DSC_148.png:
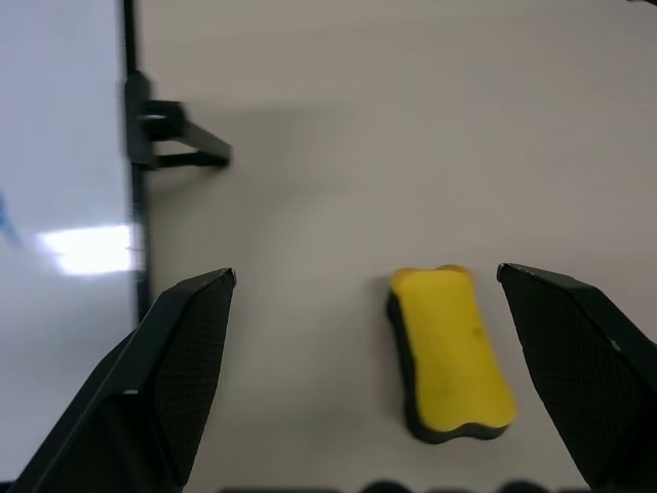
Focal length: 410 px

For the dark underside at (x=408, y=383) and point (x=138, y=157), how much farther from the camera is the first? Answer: 1.4 inches
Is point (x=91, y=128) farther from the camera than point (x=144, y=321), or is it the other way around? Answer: Point (x=91, y=128)
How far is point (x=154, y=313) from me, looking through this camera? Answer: 2.8 inches
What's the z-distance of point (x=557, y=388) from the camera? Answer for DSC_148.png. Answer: 3.0 inches
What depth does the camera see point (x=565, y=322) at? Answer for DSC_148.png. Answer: 2.9 inches
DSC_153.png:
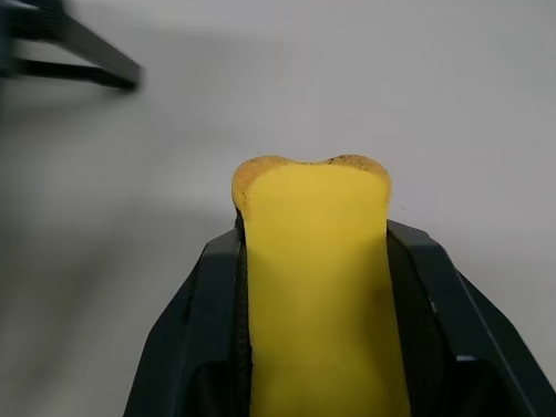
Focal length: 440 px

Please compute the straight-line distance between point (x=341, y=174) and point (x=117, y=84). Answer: 4.3 inches
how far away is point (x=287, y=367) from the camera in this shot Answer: 3.0 inches
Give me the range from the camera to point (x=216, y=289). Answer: 2.8 inches
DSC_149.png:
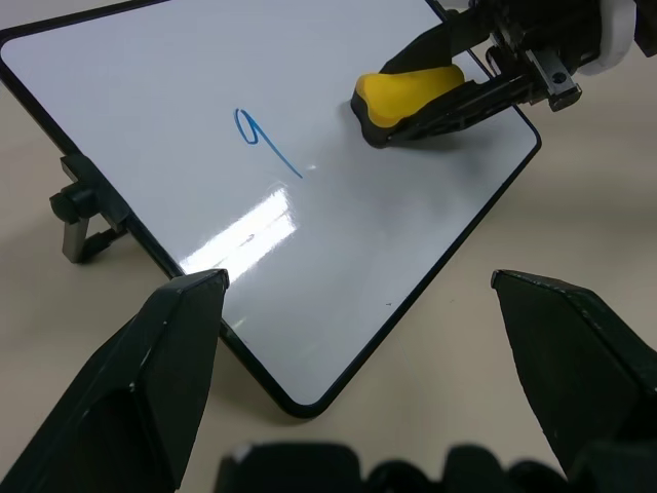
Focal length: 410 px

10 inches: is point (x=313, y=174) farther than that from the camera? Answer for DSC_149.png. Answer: No
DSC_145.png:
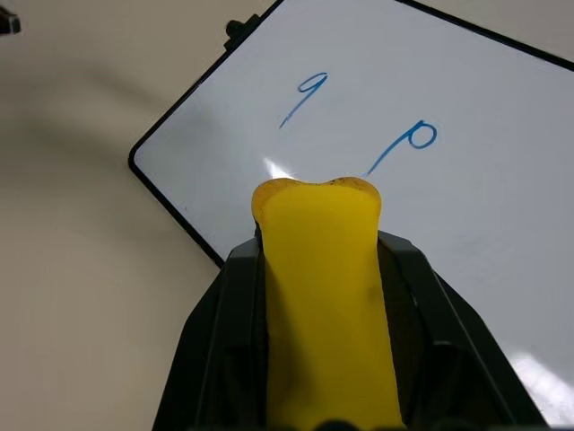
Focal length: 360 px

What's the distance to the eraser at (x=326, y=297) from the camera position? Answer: 3.3 inches
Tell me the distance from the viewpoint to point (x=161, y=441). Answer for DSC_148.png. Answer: 2.5 inches
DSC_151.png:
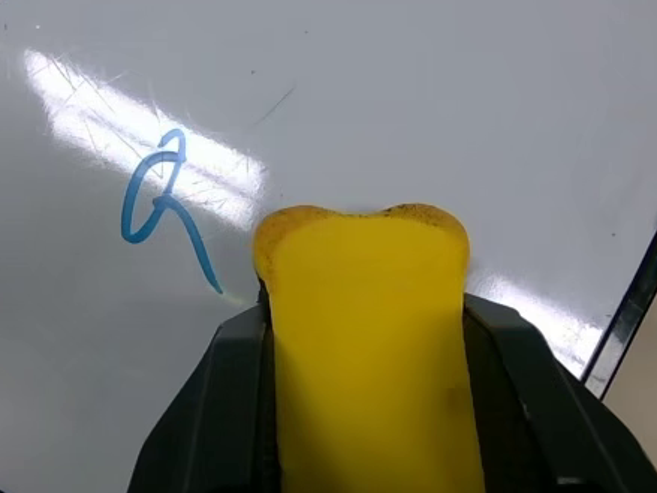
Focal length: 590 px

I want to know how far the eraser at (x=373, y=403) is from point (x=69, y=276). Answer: 2.7 inches
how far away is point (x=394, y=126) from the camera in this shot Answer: 4.8 inches
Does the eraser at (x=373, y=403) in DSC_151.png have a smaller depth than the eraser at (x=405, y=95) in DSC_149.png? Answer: Yes
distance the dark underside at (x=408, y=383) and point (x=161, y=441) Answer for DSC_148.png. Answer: 5.0 inches
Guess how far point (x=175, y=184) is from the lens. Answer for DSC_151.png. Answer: 4.7 inches
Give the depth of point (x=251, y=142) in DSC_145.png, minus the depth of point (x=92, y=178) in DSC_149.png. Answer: 3.2 inches
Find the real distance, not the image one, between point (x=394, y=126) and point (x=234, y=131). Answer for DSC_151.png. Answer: 1.3 inches
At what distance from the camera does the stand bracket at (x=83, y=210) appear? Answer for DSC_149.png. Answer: 5.7 inches
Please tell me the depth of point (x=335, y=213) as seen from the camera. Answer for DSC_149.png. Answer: 7.8 inches
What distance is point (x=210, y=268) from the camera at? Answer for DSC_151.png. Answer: 4.6 inches
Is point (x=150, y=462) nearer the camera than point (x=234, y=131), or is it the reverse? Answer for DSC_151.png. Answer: Point (x=150, y=462)
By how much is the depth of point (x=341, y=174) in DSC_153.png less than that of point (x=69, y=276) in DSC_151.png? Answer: 0.9 inches
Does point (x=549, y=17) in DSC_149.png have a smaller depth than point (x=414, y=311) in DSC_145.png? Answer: No
